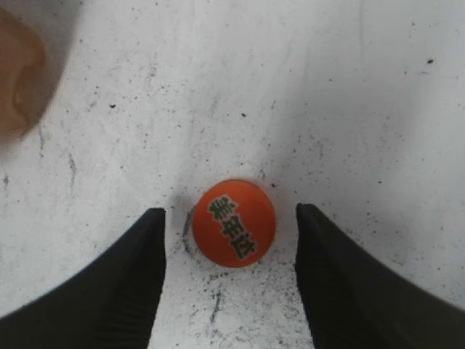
<question>Measure the sideways offset of the bottle seen at [23, 59] from the jaws.</question>
<answer>7.0 cm left</answer>
<question>how to center the jaws on the round orange plastic cap seen at [235, 218]? left or right, up or down, how much</question>
<answer>0.2 cm right, 0.6 cm up</answer>
<question>Quick one: depth of the bottle seen at [23, 59]?</question>
<answer>about 12.3 cm</answer>
<question>To aim straight at the bottle seen at [23, 59], how far up or down in the end effector's frame should the gripper travel?</question>
<answer>5.4 cm up</answer>
